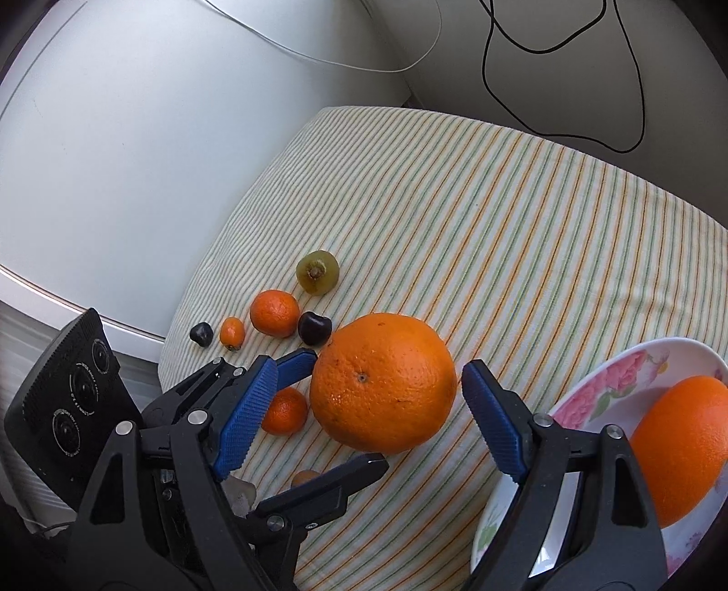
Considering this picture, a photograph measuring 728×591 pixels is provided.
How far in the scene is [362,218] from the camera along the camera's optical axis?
0.23 m

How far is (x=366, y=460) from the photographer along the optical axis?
89mm

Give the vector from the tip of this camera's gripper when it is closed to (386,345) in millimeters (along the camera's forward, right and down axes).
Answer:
(-11, 8, -12)

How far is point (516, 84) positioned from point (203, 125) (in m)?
0.43

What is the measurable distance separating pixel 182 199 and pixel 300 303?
0.746 feet

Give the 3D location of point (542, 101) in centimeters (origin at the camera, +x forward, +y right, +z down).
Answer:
(28.2, 25.9, -27.4)

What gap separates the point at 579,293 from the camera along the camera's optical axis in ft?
0.42

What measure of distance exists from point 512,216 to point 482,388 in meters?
0.12

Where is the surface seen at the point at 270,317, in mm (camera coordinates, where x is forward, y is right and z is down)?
(193, -69, 22)

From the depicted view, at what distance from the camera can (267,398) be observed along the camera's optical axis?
10.2 cm

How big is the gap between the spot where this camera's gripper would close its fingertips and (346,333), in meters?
0.02

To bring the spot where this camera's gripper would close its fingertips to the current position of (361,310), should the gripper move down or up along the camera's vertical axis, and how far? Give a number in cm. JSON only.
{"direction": "up", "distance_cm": 2.0}

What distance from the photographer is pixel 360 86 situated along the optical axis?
0.38 meters

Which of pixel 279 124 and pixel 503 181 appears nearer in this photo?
pixel 503 181

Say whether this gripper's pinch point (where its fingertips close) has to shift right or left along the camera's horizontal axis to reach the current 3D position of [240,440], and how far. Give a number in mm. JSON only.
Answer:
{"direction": "left", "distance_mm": 41}

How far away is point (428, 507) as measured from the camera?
0.398ft

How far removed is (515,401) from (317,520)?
82mm

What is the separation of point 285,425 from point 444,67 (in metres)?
0.52

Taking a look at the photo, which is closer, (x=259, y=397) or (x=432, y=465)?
(x=259, y=397)

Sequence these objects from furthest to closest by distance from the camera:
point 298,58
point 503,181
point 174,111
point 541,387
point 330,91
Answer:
point 330,91, point 298,58, point 174,111, point 503,181, point 541,387

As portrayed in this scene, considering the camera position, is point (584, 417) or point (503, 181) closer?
point (584, 417)

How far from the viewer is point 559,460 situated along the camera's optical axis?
5.0 centimetres

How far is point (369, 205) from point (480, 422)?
18.5cm

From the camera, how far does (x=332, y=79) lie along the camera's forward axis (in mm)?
342

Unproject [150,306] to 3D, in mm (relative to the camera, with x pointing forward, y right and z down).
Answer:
(306, -302, 26)

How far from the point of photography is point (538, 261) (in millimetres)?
147

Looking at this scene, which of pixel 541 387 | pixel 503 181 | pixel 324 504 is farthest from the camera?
pixel 503 181
